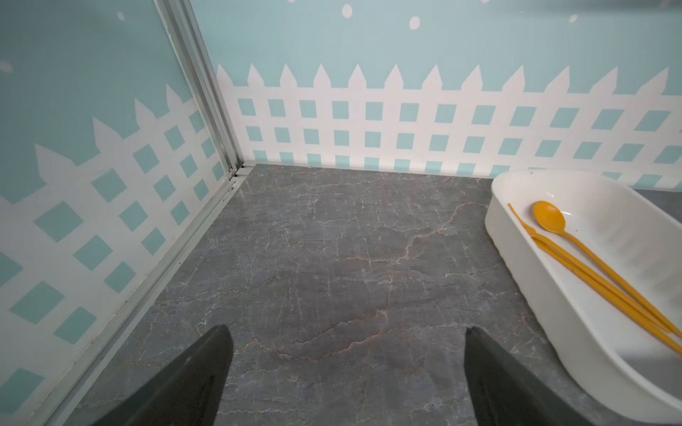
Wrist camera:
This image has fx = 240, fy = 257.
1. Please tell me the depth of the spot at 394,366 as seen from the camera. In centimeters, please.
22.2 centimeters
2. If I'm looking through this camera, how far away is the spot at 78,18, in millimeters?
258 millimeters
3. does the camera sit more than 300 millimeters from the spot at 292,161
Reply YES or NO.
YES
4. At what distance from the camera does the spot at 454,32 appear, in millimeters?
335 millimeters
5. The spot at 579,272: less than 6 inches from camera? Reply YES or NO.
NO
